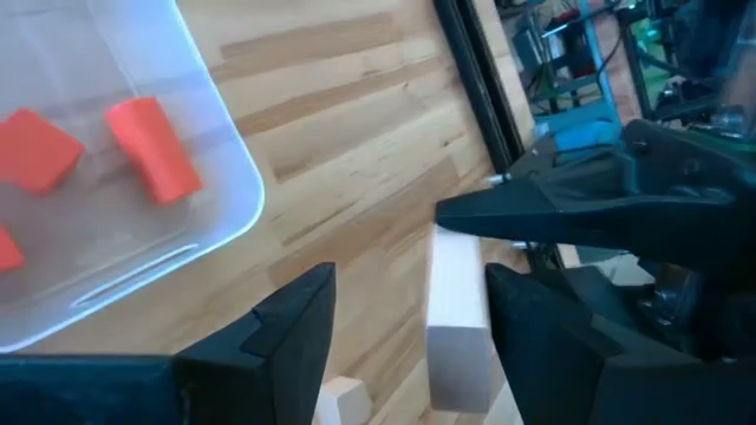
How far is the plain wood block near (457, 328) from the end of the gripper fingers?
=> It's 22 mm.
